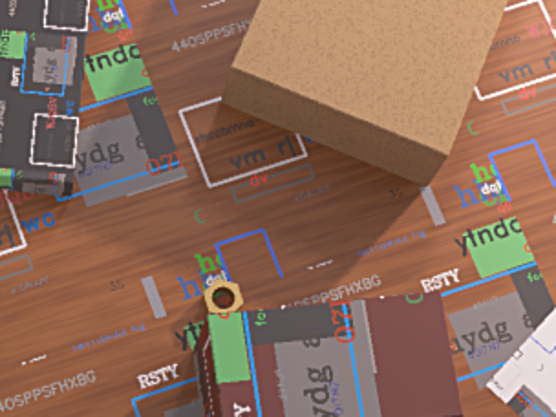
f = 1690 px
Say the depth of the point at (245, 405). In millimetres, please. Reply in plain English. Looking through the camera, the point at (245, 405) is about 827 millimeters away.
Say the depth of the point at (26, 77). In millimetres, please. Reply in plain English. Looking through the camera, the point at (26, 77) is about 922 millimeters away.
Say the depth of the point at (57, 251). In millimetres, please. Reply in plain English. Looking through the camera, the point at (57, 251) is about 914 millimeters away.
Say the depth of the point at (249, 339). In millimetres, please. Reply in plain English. Looking through the camera, the point at (249, 339) is about 839 millimeters away.
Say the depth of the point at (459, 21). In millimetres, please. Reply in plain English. Looking through the camera, the point at (459, 21) is about 942 millimeters away.
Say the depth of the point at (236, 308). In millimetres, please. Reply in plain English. Looking through the camera, the point at (236, 308) is about 908 millimeters away.
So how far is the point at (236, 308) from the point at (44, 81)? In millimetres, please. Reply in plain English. The segment joining the point at (236, 308) and the point at (44, 81) has a length of 163 millimeters.
